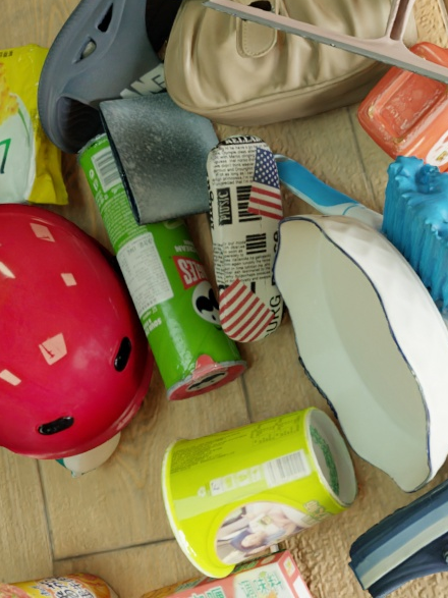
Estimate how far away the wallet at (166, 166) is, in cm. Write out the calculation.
Edges: (159, 93), (159, 222)
Real span across the line of sight ≈ 11.2 cm
Span in the image = 222 - 93 = 129 px
Focal length ≈ 930 px
Depth = focal length · real span / span in the image = 930 · 11.2 / 129 = 80.7 cm
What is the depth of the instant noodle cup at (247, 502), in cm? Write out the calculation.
Edges: (168, 520), (352, 458)
Real span across the line of sight ≈ 15.0 cm
Span in the image = √((352 - 168)² + (520 - 458)²) = 194 px
Depth = focal length · real span / span in the image = 930 · 15.0 / 194 = 71.9 cm
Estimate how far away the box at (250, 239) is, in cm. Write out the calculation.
Edges: (238, 135), (254, 341)
Real span across the line of sight ≈ 16.5 cm
Span in the image = √((254 - 238)² + (341 - 135)²) = 207 px
Depth = focal length · real span / span in the image = 930 · 16.5 / 207 = 74.1 cm
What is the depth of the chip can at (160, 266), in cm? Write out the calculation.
Edges: (105, 134), (204, 393)
Real span across the line of sight ≈ 24.0 cm
Span in the image = √((204 - 105)² + (393 - 134)²) = 277 px
Depth = focal length · real span / span in the image = 930 · 24.0 / 277 = 80.6 cm
